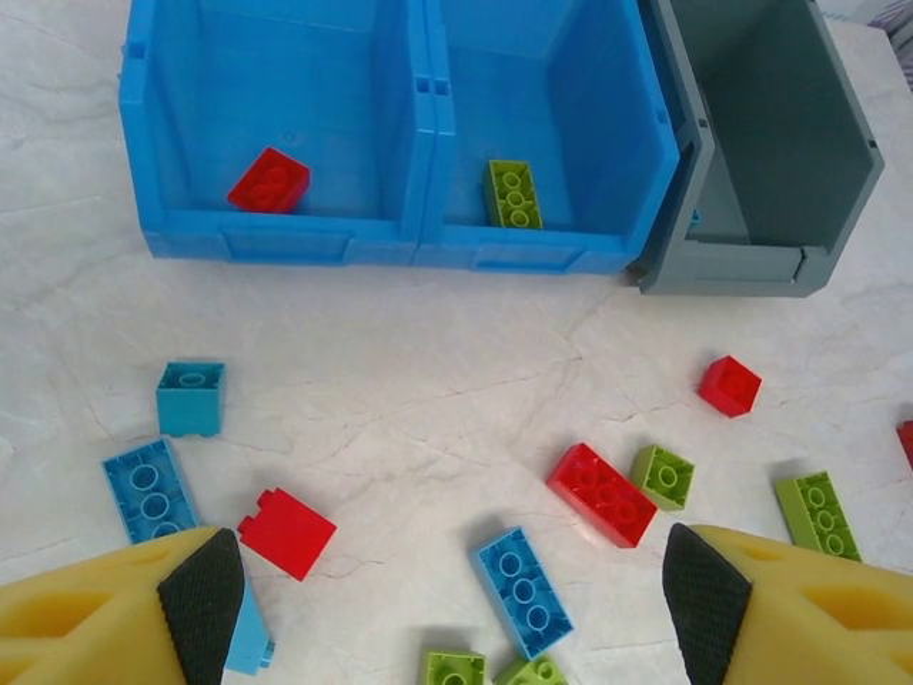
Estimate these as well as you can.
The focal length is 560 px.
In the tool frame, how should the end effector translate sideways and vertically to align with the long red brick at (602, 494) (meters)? The sideways and vertical offset from the gripper's axis to the long red brick at (602, 494) is 0.096m to the right and 0.165m down.
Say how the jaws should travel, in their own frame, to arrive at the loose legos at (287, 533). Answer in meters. Using the gripper's own axes, the move from the fingertips to the loose legos at (287, 533) is 0.082m to the left, 0.139m down and 0.146m forward.
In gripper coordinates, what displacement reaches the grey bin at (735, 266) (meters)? The hand-frame displacement from the fingertips to the grey bin at (735, 266) is 0.205m to the right, 0.052m down and 0.313m forward.
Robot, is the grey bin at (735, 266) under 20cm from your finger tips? No
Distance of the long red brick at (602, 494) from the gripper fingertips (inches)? Around 11.0in to the long red brick at (602, 494).
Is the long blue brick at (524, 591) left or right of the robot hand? Right, no doubt.
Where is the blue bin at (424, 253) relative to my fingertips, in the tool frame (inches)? The hand-frame displacement from the fingertips to the blue bin at (424, 253) is 0.6in to the left, 1.1in down and 10.6in forward.
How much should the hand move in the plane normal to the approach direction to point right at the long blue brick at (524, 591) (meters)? Move the gripper 0.043m to the right and 0.194m down.
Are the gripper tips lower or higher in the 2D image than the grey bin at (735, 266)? In the 2D image, the gripper tips appear lower than the grey bin at (735, 266).
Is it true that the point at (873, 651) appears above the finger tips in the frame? No.
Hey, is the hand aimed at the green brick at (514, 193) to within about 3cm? No
